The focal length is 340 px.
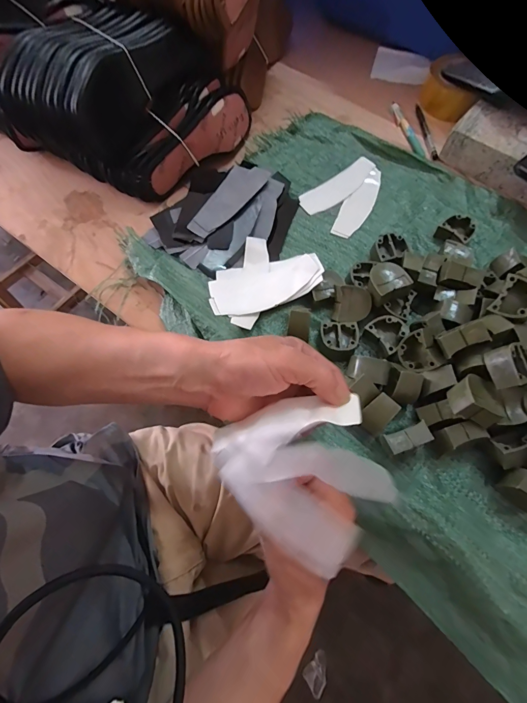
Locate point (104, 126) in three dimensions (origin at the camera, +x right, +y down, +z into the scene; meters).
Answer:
(-0.209, -0.295, 0.447)

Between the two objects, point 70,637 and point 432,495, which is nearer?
point 70,637

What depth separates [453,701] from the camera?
81.5 centimetres

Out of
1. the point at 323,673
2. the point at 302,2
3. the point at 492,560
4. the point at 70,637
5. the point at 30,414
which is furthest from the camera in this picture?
the point at 30,414

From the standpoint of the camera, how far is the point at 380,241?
453mm

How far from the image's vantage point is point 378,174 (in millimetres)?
521

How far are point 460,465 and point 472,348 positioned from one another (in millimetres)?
126

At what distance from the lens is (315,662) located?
0.858m

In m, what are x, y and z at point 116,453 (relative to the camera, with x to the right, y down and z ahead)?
(-0.186, 0.130, 0.432)

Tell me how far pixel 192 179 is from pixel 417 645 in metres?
1.171

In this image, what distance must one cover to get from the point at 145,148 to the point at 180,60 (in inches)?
5.02

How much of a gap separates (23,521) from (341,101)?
73.3 cm

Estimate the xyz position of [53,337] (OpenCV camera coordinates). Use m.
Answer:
(-0.185, -0.013, 0.300)

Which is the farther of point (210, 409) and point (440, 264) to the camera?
point (440, 264)

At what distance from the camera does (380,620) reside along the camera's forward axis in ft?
2.892

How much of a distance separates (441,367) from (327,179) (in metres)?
0.343

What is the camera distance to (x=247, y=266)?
0.455 metres

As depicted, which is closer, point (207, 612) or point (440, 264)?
point (207, 612)

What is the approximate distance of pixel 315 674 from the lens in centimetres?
84.6

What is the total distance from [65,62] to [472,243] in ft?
1.891

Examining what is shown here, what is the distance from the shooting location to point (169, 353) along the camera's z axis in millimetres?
282

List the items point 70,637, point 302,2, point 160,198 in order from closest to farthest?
point 70,637 < point 160,198 < point 302,2

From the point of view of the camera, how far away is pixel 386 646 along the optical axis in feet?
2.844
